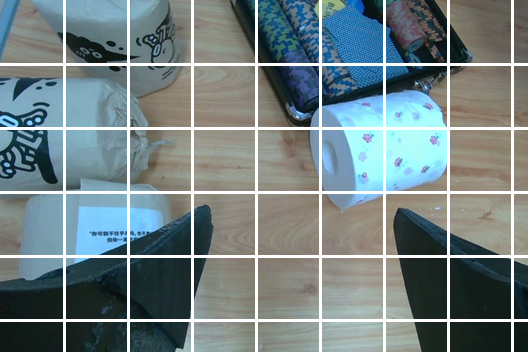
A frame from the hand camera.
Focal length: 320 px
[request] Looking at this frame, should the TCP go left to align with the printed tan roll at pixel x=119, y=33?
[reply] Yes.
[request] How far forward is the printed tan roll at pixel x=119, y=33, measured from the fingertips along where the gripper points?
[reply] Approximately 19.6 cm.
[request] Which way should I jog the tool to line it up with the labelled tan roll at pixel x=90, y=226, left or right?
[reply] Left.
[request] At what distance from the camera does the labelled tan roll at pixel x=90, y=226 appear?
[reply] Approximately 22.0 cm.
